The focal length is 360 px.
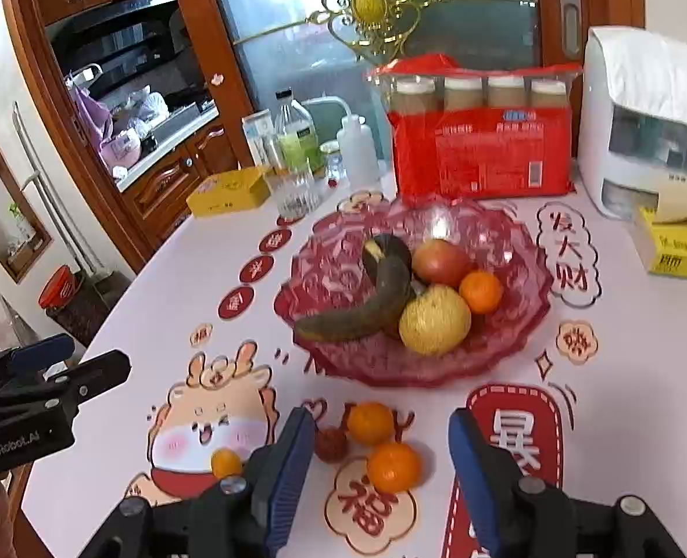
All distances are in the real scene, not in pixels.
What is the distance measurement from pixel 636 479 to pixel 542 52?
64.4cm

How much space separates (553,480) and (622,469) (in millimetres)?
72

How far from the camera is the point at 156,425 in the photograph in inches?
14.62

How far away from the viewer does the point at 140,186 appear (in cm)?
133.5

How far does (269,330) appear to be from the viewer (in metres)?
0.435

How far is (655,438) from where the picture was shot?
21.0cm

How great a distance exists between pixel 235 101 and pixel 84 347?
49.85 inches

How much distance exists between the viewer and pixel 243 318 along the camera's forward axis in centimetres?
46.3

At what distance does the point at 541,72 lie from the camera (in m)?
0.400

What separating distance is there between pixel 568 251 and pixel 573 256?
13 millimetres

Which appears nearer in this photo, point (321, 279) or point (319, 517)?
point (319, 517)

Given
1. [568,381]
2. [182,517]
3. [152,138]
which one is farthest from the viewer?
[152,138]

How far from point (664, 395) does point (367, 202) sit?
0.518m

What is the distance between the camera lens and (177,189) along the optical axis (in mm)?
1540

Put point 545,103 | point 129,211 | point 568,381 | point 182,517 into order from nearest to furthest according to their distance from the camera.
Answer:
point 182,517, point 568,381, point 545,103, point 129,211

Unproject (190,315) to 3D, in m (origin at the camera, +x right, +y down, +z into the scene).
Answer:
(-0.231, 0.049, 0.499)

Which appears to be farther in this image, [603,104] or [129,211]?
[129,211]

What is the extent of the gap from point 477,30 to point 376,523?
723mm

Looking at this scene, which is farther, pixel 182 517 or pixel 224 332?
pixel 224 332

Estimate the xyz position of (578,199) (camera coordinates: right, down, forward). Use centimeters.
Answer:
(37.9, -14.4, 48.3)

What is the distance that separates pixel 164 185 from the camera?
1460 millimetres

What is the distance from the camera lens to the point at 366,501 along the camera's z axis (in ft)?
0.851

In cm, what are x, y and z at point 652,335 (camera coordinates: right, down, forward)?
(34.7, 5.2, 28.5)
